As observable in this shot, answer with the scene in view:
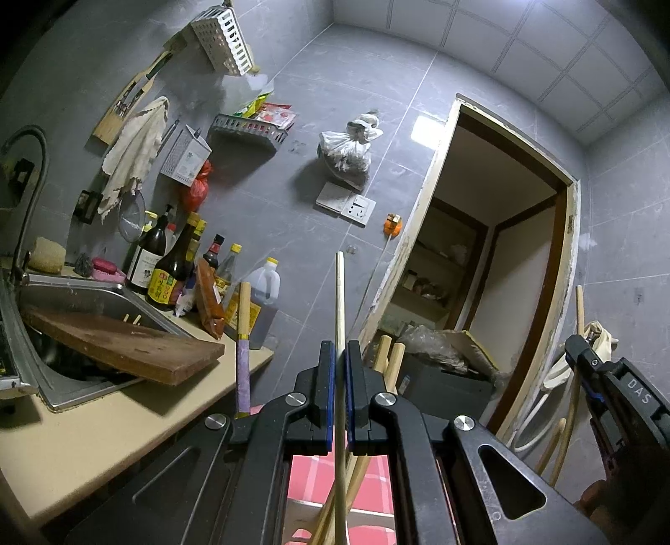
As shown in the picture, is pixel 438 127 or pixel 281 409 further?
pixel 438 127

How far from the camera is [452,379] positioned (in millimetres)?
1085

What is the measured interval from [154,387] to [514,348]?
1.49m

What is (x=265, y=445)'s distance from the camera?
5.8cm

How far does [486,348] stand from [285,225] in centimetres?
140.8

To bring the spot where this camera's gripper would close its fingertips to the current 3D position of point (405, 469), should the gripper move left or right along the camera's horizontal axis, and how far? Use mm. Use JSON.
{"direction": "right", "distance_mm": 17}

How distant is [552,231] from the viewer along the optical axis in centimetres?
108.2

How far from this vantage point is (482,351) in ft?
3.65

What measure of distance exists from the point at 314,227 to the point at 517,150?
1022 millimetres

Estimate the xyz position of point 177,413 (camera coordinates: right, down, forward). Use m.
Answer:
(-0.209, 0.171, 0.259)

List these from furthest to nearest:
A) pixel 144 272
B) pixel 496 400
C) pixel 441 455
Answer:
pixel 496 400 > pixel 144 272 > pixel 441 455

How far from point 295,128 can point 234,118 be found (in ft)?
0.73

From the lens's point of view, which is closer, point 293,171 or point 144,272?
point 144,272

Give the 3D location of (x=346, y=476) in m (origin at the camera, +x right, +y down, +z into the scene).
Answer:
(0.005, 0.095, 0.100)

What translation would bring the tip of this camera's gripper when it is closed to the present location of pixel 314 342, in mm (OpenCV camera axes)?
(-64, 139, 613)

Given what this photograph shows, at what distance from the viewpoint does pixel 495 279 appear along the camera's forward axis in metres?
1.64

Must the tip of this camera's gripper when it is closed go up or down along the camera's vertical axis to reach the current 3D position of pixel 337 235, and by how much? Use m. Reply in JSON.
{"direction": "up", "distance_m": 0.178}

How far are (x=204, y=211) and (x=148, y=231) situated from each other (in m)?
0.24

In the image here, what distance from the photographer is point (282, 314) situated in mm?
748

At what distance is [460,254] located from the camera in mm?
2026

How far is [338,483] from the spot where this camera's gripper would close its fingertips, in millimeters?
68

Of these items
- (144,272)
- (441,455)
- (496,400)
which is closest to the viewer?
(441,455)

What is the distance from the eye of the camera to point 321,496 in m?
0.22

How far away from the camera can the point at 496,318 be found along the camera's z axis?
1.44m

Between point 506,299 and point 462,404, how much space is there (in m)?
0.75

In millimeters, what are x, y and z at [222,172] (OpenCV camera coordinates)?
(-400, -389, 783)

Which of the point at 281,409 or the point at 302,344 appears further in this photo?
the point at 302,344
